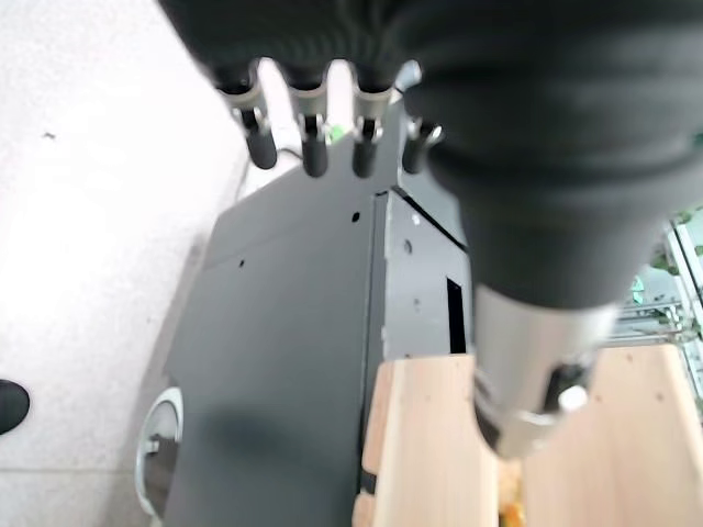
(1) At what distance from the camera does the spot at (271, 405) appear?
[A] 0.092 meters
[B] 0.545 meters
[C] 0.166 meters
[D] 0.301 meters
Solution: D
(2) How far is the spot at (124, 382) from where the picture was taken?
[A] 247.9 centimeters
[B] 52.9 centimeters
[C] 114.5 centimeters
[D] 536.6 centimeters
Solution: B
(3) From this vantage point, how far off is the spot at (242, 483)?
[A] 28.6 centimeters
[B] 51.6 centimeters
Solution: A
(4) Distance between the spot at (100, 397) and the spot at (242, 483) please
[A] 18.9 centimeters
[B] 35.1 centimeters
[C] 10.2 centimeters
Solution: B
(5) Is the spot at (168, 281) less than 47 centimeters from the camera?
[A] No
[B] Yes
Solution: A
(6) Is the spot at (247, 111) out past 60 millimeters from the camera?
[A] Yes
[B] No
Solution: A
